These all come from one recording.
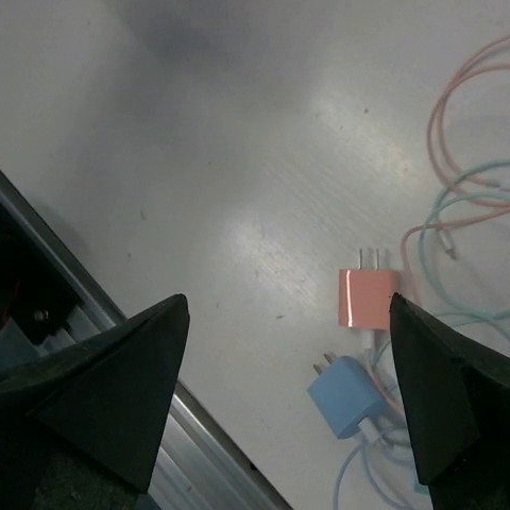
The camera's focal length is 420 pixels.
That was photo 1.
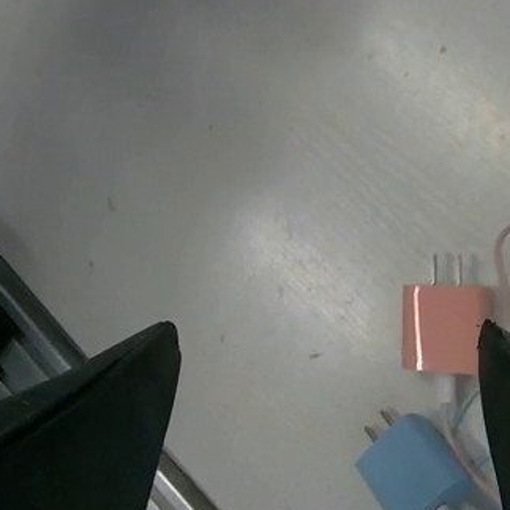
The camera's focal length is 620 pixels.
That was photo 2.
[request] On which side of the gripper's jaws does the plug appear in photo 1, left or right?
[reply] right
